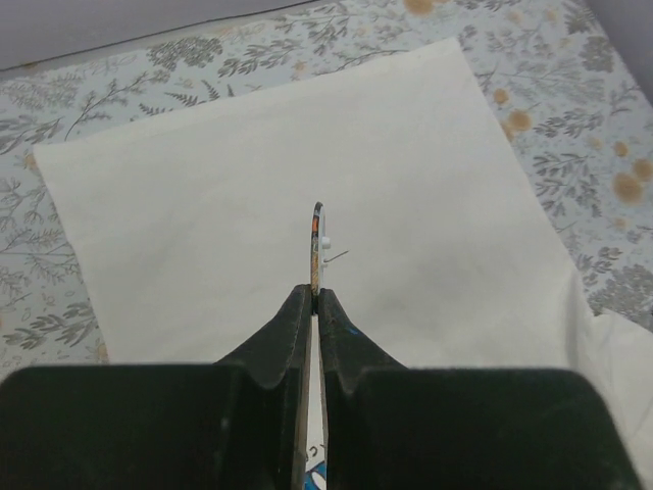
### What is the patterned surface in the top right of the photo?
A pale covering with a leaf and flower print

### Please report the distance between the lens and the spot at pixel (317, 240).
15.0 centimetres

### Compute the norm of the vector from the spot at pixel (317, 240) to point (171, 324).
27.2 centimetres

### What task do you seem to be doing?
I seem to be picking up or placing a thin, flat item over a white sheet.

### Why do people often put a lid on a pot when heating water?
A lid keeps heat in, so the water boils sooner.

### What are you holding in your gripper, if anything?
A thin, flat item seen edge-on

